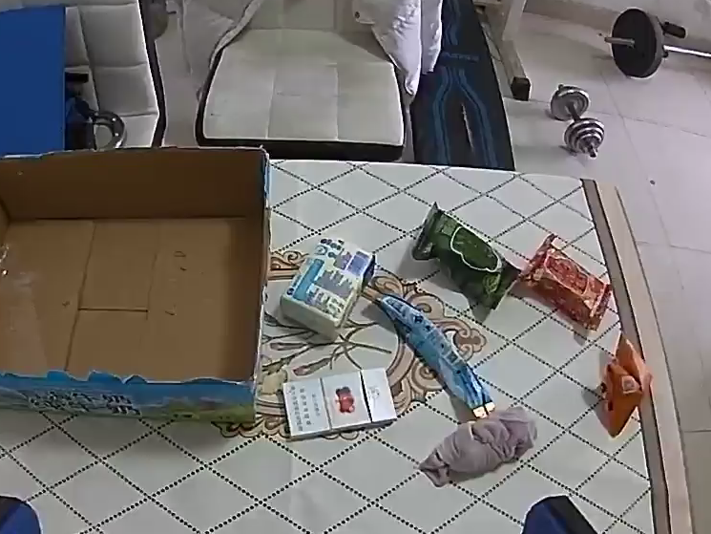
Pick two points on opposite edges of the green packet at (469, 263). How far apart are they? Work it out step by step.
Physical size ~ 11.9 cm
Edges: (422, 226), (506, 293)
Size in pixels = sqrt((506 - 422)**2 + (293 - 226)**2) = 107 px
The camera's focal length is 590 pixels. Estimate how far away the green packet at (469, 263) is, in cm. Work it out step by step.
Depth = focal length * physical size / size in pixels = 590 * 11.9 / 107 = 65.6 cm
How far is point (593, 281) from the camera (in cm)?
61.2
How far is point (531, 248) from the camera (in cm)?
66.1
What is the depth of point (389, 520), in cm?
52.8
